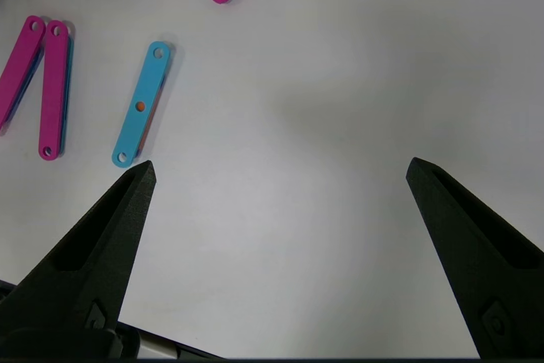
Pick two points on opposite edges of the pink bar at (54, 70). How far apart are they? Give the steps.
True size: about 12.9 cm
Edge pixels: (48, 160), (58, 20)
Apparent size = sqrt((58 - 48)^2 + (160 - 20)^2) = 140 px
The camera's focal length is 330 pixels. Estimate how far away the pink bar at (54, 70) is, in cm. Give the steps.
Distance from the camera = focal length * true size / apparent size = 330 * 12.9 / 140 = 30.4 cm
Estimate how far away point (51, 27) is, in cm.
29.9
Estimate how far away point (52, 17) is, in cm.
31.0
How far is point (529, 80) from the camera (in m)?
0.27
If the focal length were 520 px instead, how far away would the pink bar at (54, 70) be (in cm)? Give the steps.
Distance from the camera = focal length * true size / apparent size = 520 * 12.9 / 140 = 47.9 cm
